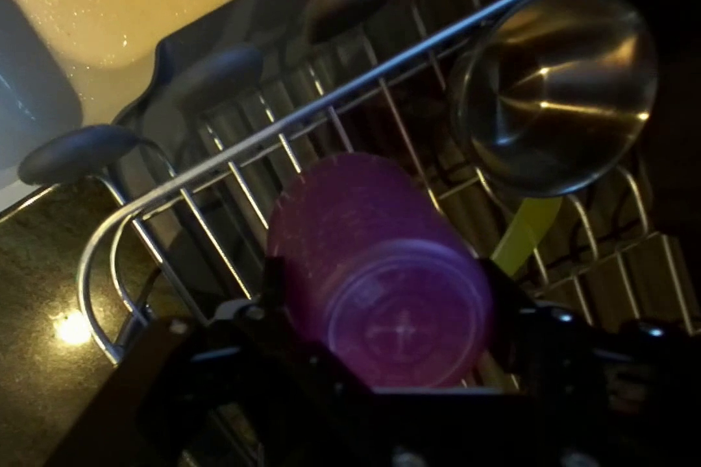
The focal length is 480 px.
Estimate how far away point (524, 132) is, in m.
0.26
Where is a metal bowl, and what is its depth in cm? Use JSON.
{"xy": [565, 97], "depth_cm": 23.8}
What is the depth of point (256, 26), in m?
0.26
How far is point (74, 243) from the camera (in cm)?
31.5
